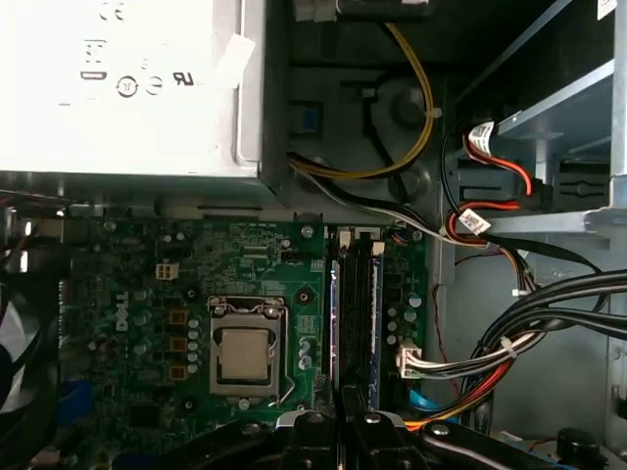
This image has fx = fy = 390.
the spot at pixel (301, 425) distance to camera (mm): 105
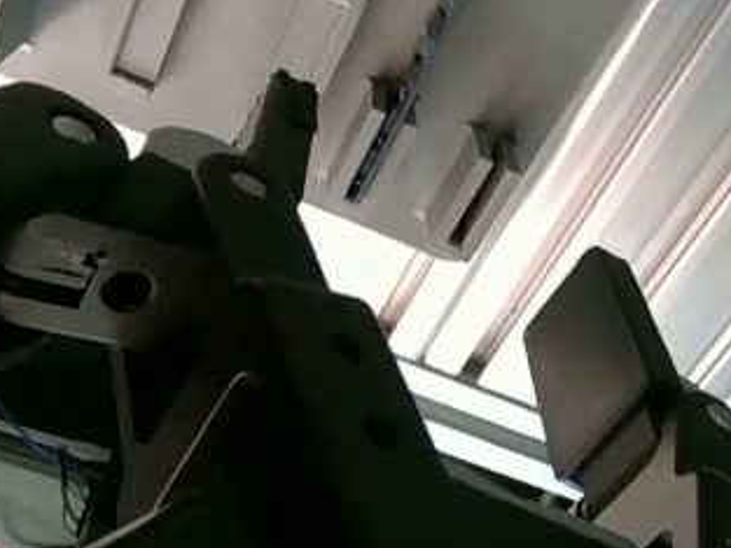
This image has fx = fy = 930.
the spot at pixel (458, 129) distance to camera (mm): 297
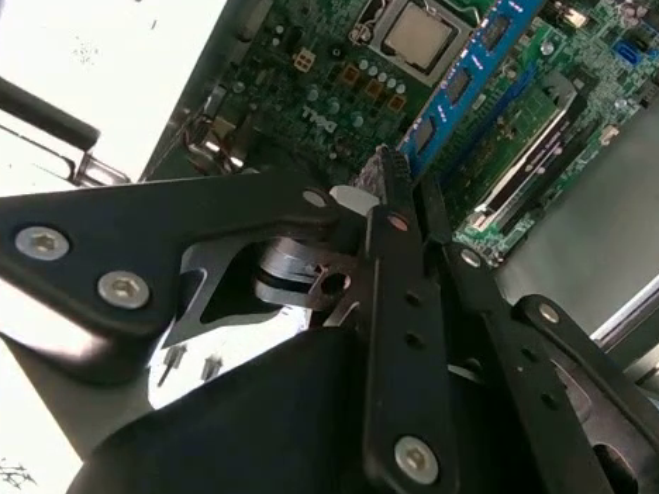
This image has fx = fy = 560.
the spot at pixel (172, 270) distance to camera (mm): 84
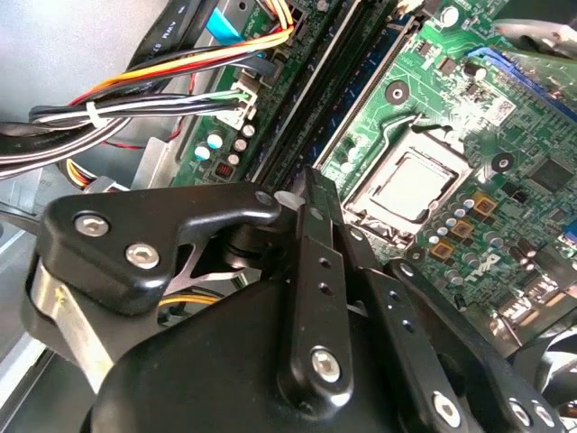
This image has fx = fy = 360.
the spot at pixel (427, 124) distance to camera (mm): 185
